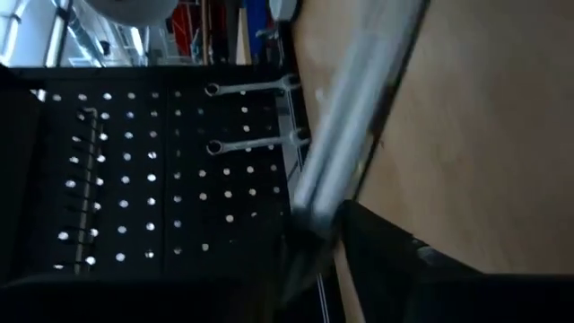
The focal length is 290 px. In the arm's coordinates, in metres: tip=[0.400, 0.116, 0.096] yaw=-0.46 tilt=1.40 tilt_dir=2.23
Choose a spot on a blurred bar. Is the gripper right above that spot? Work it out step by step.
Blurred bar: at (345, 135)
Where the gripper would land: (523, 210)
Error right in the image: about 0.017 m, ignoring height (the point only appears left of the landing spot because of the viewpoint)
Error up in the image: about 0.027 m
Image right, in the arm's axes = (cos(yaw), sin(yaw)) = (cos(-0.46), sin(-0.46)) = (0.896, -0.444)
Image up, in the arm's axes = (-sin(yaw), cos(yaw)) = (0.444, 0.896)
Move = error right * image right + error up * image up = 0.017 * (0.896, -0.444) + 0.027 * (0.444, 0.896) = (0.027, 0.017) m
Target = tip + move = (0.400, 0.116) + (0.027, 0.017) = (0.427, 0.133) m
Distance to move = sqrt(0.027^2 + 0.017^2) = 0.032 m
Lined up (within 0.02 m)? 0.032 >= 0.02, so no
